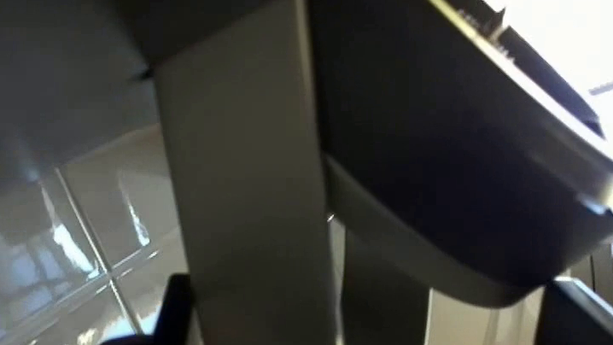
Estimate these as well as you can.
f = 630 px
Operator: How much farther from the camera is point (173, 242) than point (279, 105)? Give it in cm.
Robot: approximately 49.3 centimetres
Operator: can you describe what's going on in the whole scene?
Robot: the camera is very close to some big dark and grey shapes, including a dark piece with a rounded corner and a pale edge, and they block most of the view. glossy tiles with light grout lines show at the lower left, and bright light comes in at the upper right. the picture is tilted and a bit blurry, so it's hard to say what the dark object is.
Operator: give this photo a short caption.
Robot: a close-up, tilted view of dark and grey surfaces with shiny tiles off to one side.
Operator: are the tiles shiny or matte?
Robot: they're shiny, with bright reflections on them.
